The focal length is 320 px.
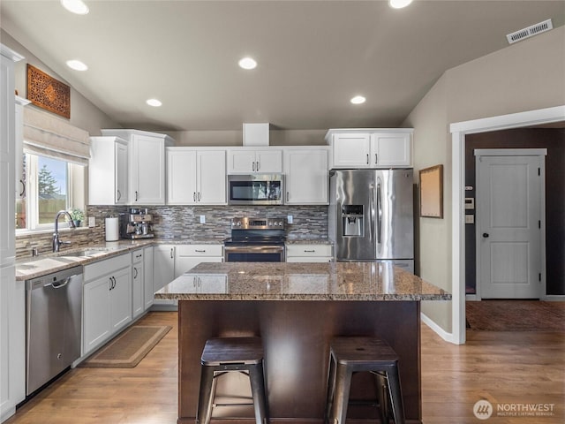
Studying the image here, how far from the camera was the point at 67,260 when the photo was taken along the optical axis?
2566 millimetres

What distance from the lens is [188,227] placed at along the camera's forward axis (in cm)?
450

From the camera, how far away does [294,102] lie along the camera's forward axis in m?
3.75

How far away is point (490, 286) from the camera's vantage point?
180 inches

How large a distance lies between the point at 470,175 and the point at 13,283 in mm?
5197

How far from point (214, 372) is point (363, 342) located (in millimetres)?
757

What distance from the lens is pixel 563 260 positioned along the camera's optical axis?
4523 mm

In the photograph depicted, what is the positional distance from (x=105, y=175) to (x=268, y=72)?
2200mm

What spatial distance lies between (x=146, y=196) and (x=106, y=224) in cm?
57

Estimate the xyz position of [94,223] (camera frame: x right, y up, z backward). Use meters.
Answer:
(-2.22, -0.13, -3.78)

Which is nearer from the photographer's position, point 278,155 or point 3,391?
point 3,391

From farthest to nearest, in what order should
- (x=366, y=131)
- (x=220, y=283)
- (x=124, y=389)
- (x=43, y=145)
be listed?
(x=366, y=131), (x=43, y=145), (x=124, y=389), (x=220, y=283)

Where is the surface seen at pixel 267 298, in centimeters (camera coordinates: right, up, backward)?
(-7, -40, -148)

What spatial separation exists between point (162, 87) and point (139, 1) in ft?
3.92

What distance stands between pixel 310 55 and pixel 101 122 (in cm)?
276

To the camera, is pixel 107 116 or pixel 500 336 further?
pixel 107 116

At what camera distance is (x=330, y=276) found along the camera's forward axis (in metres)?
1.89

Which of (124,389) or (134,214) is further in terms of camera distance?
(134,214)

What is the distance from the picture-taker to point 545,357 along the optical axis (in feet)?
8.95

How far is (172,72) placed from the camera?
128 inches

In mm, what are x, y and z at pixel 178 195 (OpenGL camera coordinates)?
(-1359, 214, -4172)

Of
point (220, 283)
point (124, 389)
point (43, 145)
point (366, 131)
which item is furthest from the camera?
point (366, 131)

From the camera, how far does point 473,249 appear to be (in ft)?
15.1
